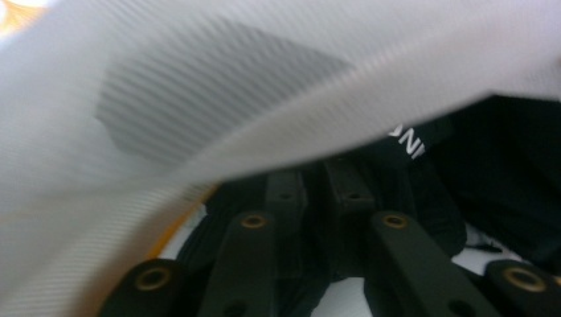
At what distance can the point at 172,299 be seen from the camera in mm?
52

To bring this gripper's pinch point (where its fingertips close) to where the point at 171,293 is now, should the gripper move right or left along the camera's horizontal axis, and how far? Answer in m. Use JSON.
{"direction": "left", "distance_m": 0.030}

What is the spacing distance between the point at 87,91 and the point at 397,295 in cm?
8.2

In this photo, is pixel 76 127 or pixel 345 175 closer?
pixel 76 127

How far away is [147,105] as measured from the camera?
0.066 m

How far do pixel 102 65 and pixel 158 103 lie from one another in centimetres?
1.5

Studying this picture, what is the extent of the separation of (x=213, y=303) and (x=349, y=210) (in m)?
0.041

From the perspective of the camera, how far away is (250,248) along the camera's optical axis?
0.062 metres

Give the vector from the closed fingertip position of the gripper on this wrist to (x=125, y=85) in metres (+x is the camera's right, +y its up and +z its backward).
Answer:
(-0.045, 0.024, 0.049)

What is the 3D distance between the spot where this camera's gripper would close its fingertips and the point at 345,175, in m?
0.024

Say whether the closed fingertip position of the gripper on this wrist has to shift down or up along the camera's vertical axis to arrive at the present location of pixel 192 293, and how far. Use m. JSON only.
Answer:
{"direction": "down", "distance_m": 0.021}

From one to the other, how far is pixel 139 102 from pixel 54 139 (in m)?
0.025

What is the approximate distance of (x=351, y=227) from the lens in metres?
0.077

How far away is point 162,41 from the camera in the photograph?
0.218 feet

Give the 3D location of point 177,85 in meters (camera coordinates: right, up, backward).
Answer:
(-0.023, 0.017, -0.065)

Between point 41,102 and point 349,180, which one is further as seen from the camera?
point 349,180

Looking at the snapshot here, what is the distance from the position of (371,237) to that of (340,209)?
0.010 m

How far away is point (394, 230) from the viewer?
6.8cm

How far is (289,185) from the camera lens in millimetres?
90

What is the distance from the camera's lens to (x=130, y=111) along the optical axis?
66 millimetres

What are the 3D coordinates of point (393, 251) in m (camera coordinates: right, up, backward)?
(0.024, -0.020, -0.062)

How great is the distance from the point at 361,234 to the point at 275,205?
0.025 m

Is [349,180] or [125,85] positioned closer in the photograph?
[125,85]

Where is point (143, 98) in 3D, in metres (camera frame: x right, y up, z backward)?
(-0.031, 0.014, -0.065)

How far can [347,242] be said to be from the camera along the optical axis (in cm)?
7.8
